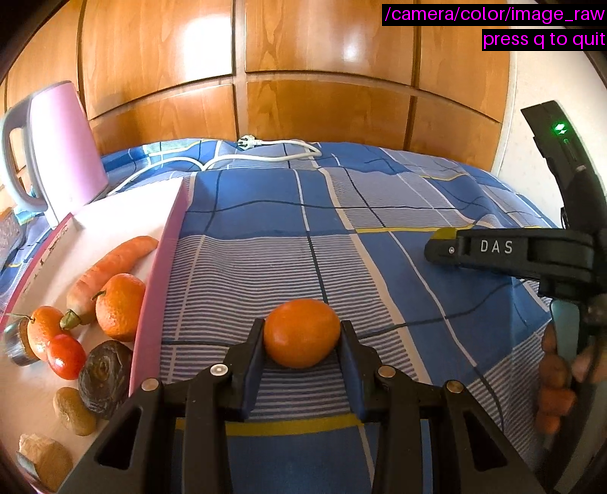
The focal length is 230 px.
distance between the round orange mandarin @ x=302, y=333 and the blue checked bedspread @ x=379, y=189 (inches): 10
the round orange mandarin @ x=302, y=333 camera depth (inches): 4
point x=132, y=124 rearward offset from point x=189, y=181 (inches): 3
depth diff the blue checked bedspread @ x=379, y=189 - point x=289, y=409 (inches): 8
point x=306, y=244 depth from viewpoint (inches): 8
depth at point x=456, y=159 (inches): 20
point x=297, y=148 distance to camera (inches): 15
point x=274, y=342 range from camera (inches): 4
